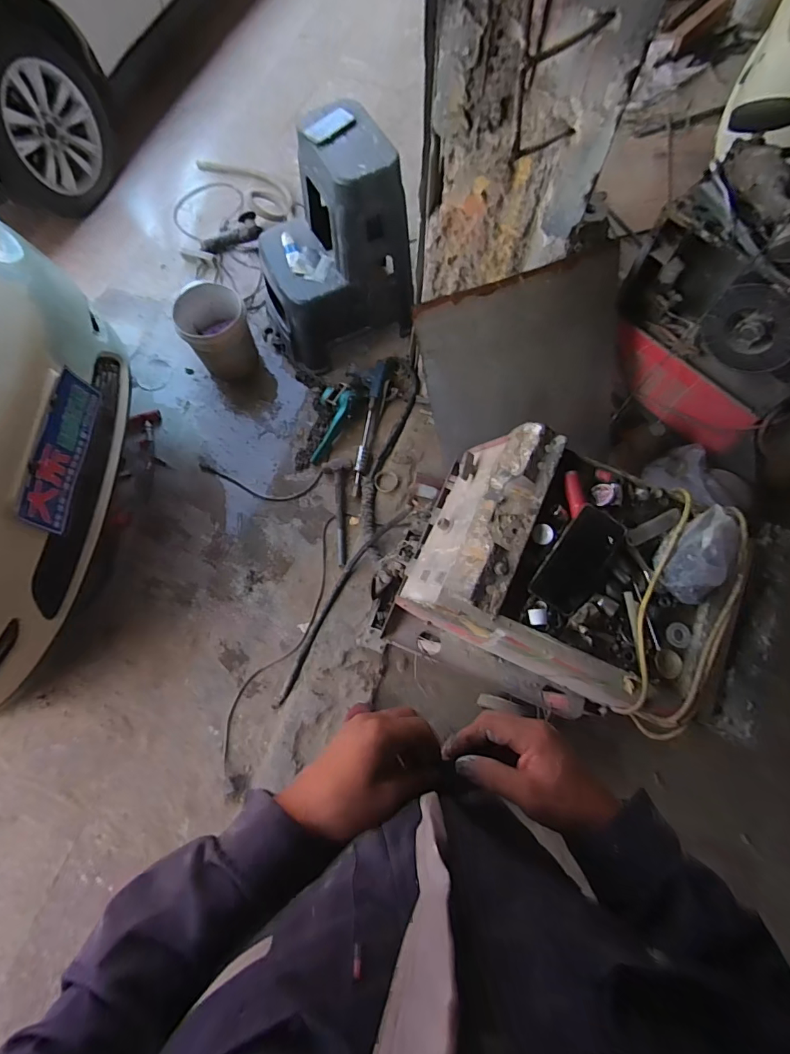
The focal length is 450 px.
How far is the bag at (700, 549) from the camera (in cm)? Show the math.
Edge pixels: (729, 508), (681, 603)
True size across the line of sight ≈ 15.6 cm
Apparent size = √((729 − 681)² + (603 − 508)²) = 106 px
Distance from the camera = focal length × true size / apparent size = 450 × 15.6 / 106 = 66.2 cm
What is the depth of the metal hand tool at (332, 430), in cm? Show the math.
Edge pixels: (341, 386), (317, 464)
True size across the line of sight ≈ 31.3 cm
Apparent size = √((341 − 317)² + (464 − 386)²) = 82 px
Distance from the camera = focal length × true size / apparent size = 450 × 31.3 / 82 = 171.8 cm
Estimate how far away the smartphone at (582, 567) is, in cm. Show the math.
Edge pixels: (611, 518), (549, 607)
True size across the line of sight ≈ 16.7 cm
Apparent size = √((611 − 549)² + (607 − 518)²) = 108 px
Distance from the camera = focal length × true size / apparent size = 450 × 16.7 / 108 = 69.6 cm
